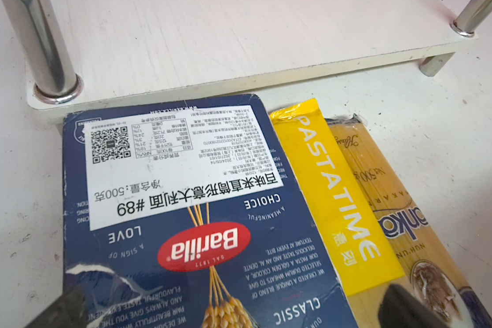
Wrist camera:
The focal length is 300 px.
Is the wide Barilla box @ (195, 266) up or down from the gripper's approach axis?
down
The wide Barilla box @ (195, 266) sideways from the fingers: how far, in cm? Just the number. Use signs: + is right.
-1.8
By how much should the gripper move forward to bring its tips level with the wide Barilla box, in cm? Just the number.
4.5
